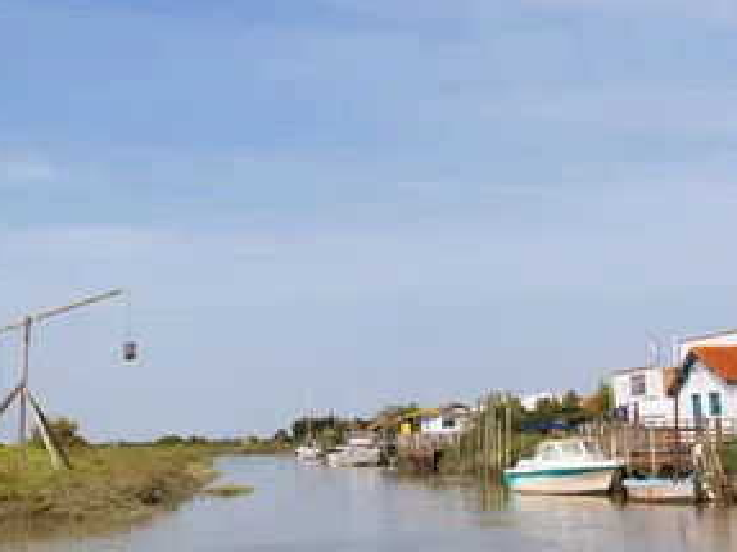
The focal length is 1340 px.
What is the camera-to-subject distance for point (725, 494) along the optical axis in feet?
159

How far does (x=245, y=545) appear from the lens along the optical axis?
36786 mm

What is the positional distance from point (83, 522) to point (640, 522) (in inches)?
692

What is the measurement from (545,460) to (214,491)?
1833 cm

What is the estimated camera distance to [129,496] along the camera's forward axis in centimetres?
4935

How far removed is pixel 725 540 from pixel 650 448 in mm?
21926

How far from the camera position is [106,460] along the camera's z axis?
63.4 m

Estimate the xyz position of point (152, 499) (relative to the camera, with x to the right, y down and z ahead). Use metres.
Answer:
(-8.72, 9.03, 53.70)

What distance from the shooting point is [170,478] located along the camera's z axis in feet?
212

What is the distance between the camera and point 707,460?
161 feet

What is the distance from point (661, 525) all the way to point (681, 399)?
25.7 metres

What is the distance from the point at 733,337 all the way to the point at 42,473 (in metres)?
39.0

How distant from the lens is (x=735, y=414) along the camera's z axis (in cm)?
5948

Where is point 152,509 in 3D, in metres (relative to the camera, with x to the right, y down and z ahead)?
(-8.21, 8.89, 50.57)

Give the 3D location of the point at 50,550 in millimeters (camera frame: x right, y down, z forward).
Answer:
(-8157, 7052, 33837)

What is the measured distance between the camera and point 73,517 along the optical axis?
143ft

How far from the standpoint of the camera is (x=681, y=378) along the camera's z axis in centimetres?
6543
